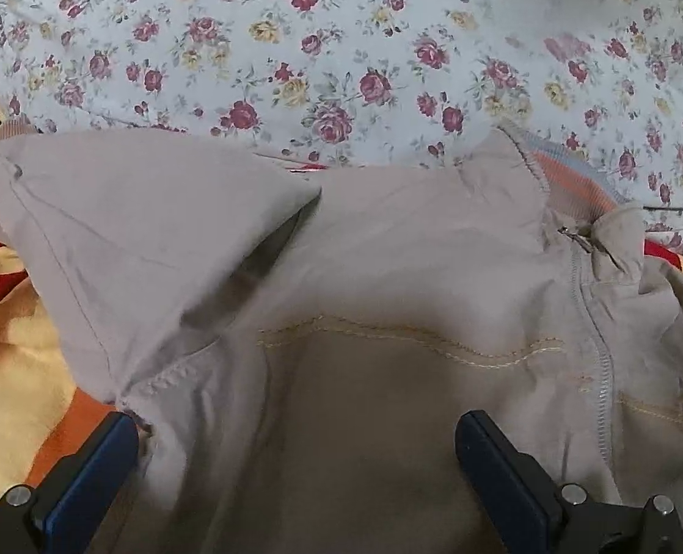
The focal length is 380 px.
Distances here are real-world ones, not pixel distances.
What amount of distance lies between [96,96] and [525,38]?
1.317 ft

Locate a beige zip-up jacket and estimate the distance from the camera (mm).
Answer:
(376, 285), 176 mm

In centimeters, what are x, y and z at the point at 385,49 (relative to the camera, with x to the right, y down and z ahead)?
(4.0, -18.6, 26.8)

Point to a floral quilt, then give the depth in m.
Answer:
(346,28), 0.264 m

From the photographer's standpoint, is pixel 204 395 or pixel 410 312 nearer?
pixel 204 395

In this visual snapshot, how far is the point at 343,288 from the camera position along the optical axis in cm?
17.1

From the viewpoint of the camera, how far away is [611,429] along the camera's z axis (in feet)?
0.447

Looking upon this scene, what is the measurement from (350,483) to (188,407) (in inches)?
2.18

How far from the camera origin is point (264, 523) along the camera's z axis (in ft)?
0.298

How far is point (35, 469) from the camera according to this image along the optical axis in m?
0.100

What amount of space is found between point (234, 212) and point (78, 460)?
103 mm

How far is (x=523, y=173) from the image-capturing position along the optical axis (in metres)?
0.258

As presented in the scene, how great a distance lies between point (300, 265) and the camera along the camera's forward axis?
0.602ft

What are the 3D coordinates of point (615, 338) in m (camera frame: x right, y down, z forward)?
(0.170, 0.033, 0.185)

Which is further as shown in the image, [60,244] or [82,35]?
[82,35]

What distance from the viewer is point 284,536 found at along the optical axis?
0.088 meters

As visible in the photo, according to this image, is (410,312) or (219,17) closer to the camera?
(410,312)

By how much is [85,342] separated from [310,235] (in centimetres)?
13.3

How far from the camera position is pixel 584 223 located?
0.276 meters
